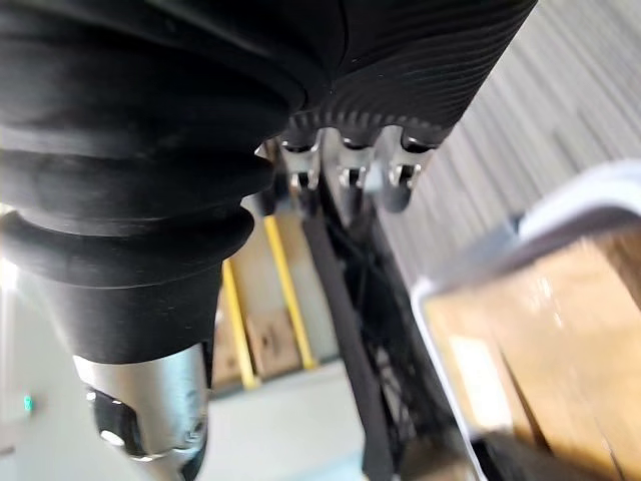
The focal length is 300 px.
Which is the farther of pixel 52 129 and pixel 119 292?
pixel 119 292

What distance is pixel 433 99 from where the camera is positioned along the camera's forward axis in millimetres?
80

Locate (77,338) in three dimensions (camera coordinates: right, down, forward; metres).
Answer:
(-0.059, 0.021, 0.075)

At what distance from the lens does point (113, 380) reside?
8.4cm

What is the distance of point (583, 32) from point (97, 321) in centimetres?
90.7

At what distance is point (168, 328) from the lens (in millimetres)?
81

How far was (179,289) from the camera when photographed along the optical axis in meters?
0.08

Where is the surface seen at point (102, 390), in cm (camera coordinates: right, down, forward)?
(-6.0, 3.9, 8.5)

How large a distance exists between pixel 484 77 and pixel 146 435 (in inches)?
6.84

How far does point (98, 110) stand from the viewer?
4.1cm

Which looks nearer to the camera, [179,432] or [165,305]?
[165,305]

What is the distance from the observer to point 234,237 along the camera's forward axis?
0.08m

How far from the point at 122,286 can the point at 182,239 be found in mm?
17

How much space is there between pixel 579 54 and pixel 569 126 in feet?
0.47

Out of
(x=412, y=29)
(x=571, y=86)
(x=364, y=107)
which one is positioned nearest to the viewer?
(x=412, y=29)

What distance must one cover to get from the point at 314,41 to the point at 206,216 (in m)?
0.04

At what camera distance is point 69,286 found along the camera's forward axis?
6.7 centimetres

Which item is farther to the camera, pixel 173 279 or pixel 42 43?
pixel 173 279

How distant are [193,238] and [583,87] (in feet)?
2.85

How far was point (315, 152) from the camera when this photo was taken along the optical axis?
12.5cm

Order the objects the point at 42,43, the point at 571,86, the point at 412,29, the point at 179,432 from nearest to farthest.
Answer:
the point at 42,43 → the point at 412,29 → the point at 179,432 → the point at 571,86

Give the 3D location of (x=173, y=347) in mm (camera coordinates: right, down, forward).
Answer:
(-39, 27, 84)

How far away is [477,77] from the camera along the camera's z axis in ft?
0.25
